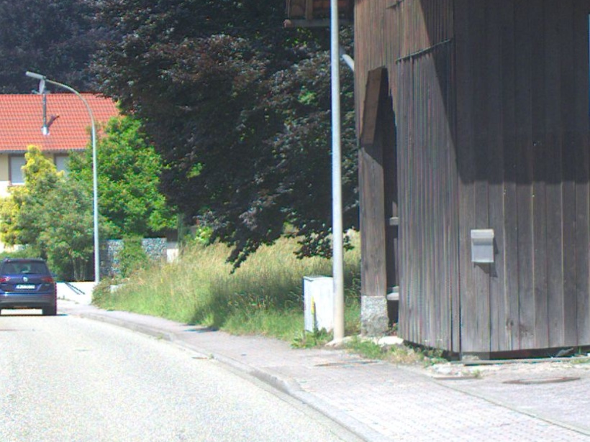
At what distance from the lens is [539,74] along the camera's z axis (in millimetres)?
27016

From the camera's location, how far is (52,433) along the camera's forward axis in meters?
20.0

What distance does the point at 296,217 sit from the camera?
4277 centimetres

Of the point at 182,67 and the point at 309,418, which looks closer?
the point at 309,418

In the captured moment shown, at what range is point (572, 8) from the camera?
27023 mm

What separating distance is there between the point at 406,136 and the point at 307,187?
564 cm

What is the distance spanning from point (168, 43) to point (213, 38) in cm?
97

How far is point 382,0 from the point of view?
34.3m

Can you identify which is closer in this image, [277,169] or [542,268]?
[542,268]

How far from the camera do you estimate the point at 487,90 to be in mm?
26956

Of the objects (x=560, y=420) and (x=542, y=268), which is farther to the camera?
(x=542, y=268)

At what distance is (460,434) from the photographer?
63.8 feet

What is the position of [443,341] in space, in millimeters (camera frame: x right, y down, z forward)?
(1760, 1422, 29419)

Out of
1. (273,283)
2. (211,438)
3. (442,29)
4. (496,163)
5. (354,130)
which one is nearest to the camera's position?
(211,438)

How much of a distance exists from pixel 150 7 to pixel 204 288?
14.8m

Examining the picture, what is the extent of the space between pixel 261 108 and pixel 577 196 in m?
14.7

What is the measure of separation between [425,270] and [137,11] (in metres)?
12.6

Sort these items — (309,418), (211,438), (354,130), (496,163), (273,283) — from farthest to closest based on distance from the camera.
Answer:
(273,283) > (354,130) > (496,163) > (309,418) > (211,438)

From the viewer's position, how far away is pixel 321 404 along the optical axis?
24235mm

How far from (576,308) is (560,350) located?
0.49m

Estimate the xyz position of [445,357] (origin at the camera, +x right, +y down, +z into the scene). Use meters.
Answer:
(1.75, 1.59, 28.97)

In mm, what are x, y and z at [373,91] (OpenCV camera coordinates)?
(1283, -2107, 40561)

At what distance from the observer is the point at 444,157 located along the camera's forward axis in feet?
95.8
